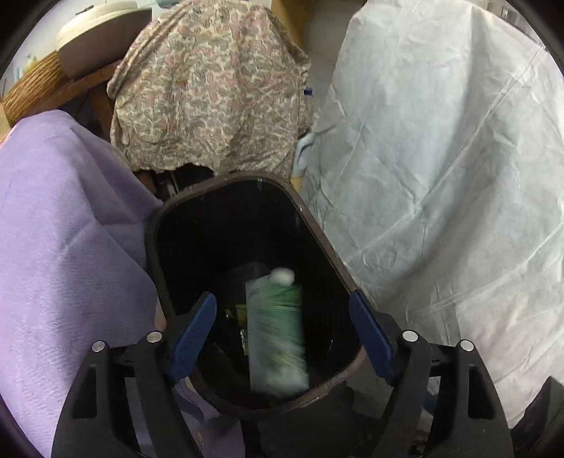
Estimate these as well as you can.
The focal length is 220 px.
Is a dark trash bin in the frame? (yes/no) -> Yes.
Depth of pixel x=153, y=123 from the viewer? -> Pixel x=153, y=123 appears at a camera distance of 43.0 cm.
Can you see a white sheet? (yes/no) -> Yes.
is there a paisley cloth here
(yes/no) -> Yes.
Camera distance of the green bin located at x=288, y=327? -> I don't see the green bin anywhere in the frame.
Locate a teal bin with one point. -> I'd need a view that shows the teal bin, and this one doesn't.
